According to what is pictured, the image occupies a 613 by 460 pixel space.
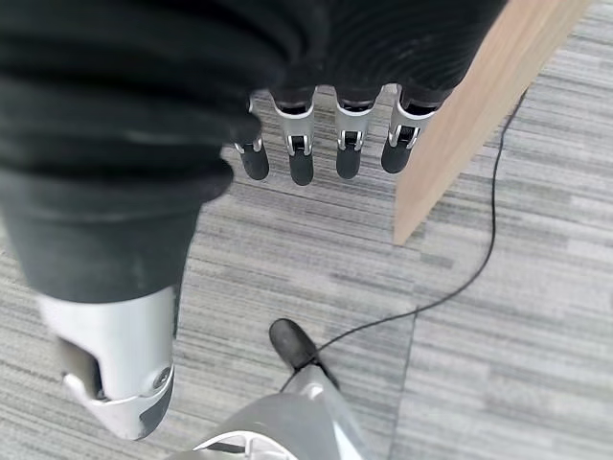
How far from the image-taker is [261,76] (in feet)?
0.213

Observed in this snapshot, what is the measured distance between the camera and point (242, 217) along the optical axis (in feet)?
2.240

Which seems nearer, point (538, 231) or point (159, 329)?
point (159, 329)

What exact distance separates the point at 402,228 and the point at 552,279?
324 mm

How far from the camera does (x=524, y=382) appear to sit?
1.842ft

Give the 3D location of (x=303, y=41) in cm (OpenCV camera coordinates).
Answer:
(0.2, -4.3, 6.5)

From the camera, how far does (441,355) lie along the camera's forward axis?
1.915ft

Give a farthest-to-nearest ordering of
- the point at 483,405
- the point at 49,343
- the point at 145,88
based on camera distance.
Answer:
the point at 49,343, the point at 483,405, the point at 145,88

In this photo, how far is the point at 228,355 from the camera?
0.620 meters

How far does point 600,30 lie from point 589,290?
2.134 ft

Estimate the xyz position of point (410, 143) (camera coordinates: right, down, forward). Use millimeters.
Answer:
(60, -51, 153)

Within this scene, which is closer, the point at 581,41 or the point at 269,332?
the point at 269,332

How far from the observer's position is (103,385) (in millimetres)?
75

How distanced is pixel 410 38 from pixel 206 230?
25.80 inches

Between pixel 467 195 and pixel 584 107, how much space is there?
0.348 m

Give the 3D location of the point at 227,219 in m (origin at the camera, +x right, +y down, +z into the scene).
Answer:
(-0.146, -0.055, 0.684)

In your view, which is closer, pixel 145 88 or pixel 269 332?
pixel 145 88

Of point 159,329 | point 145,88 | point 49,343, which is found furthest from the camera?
point 49,343

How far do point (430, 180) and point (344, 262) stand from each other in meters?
0.269

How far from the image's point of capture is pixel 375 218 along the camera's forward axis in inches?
25.75

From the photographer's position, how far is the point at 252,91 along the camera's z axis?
69mm

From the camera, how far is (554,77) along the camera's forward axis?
691mm

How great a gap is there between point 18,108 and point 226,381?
2.116 ft
